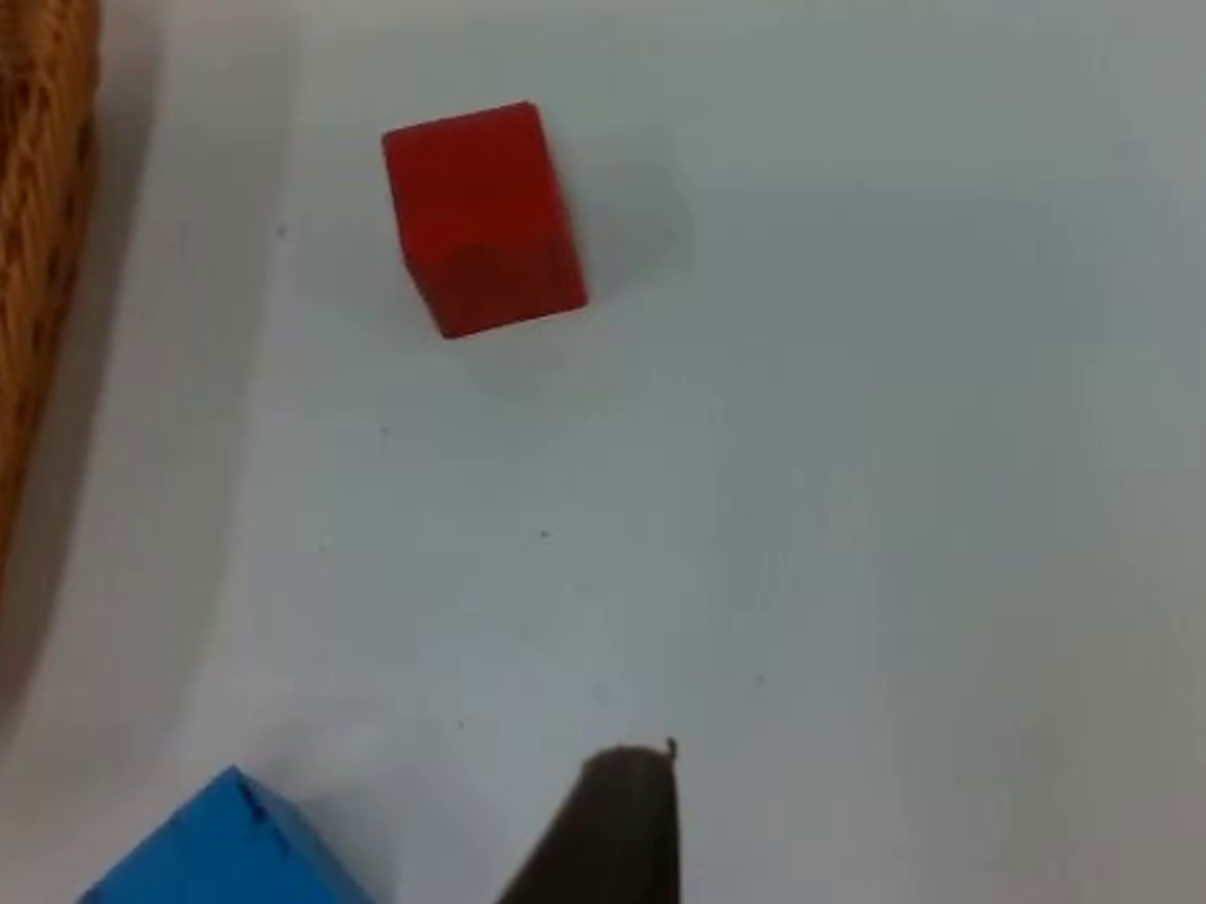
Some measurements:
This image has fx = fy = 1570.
Measure the width of the red cube near x=483, y=220 from the image.
[1] 91mm
[2] 50mm
[3] 15mm
[4] 27mm
Answer:
2
From this vantage point, how far off is the blue cube near x=240, y=902?
[1] 86mm
[2] 41mm
[3] 181mm
[4] 384mm
Answer:
4
